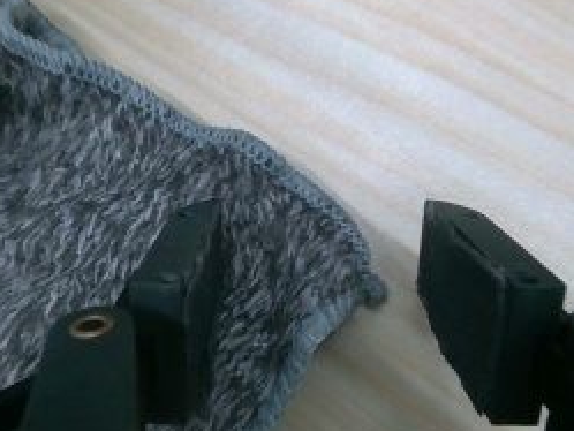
Distance of point (404,277) relative to the towel at (21,240)? A rough figure will do. Roughly 84 mm
I'd like the distance from the camera to the towel at (21,240). A rough figure will do. Roughly 104 mm
What's nearer the camera in this picture, point (459,259) or point (432,17)? Point (459,259)
Is point (404,277) nearer to the camera than point (441,303), or the other way round? Point (441,303)
